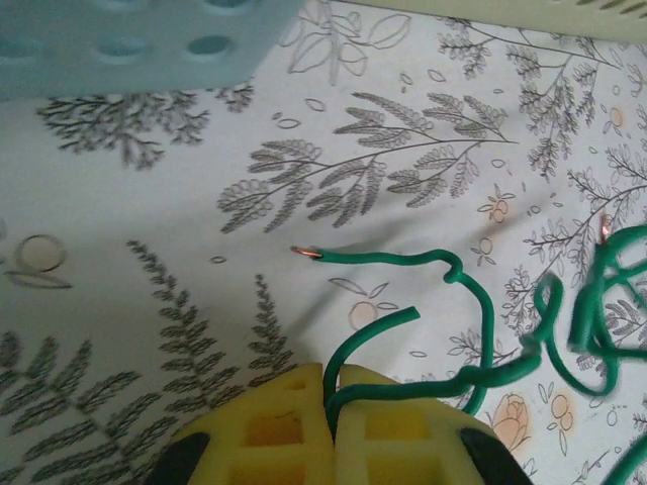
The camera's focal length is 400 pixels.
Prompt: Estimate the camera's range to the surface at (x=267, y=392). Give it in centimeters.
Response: 7.7 cm

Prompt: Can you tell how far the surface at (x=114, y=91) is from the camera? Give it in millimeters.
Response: 80 mm

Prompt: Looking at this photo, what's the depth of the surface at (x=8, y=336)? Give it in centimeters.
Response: 7.1 cm

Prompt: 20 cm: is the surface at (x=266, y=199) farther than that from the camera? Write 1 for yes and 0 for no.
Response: 0

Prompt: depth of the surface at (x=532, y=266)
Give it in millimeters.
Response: 139 mm

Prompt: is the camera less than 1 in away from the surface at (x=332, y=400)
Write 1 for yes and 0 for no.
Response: 0

